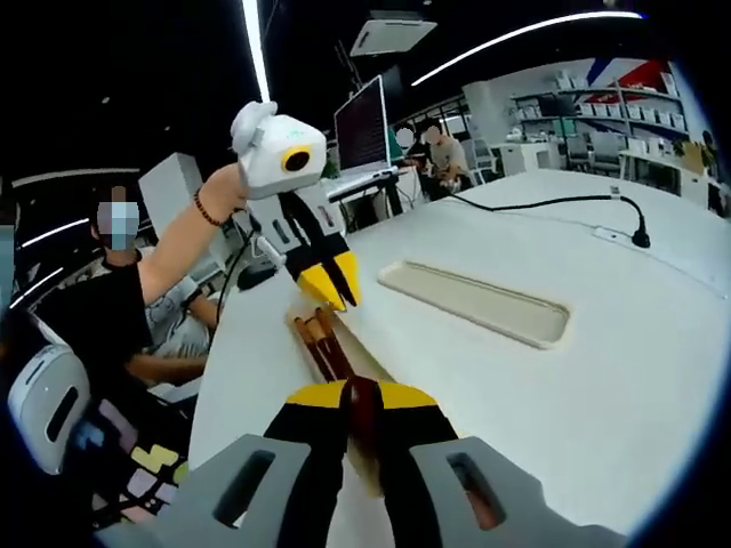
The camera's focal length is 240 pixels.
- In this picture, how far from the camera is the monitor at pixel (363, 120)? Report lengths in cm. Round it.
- It's roughly 57 cm from the lens.
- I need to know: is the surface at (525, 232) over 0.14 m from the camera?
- Yes.
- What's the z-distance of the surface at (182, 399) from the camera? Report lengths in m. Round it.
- 0.31 m, roughly.
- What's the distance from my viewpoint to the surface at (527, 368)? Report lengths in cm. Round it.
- Close to 14 cm.
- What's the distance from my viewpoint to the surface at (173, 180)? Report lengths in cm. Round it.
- Its depth is about 322 cm.
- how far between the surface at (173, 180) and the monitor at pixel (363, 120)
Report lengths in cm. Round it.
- They're about 461 cm apart.
